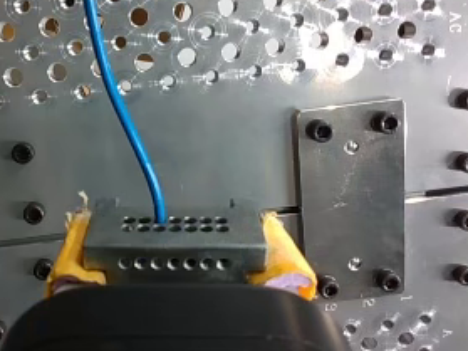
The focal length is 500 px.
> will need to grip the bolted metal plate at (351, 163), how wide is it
50mm
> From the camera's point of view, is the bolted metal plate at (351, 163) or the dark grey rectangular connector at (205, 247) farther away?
the bolted metal plate
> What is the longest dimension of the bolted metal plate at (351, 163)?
99mm
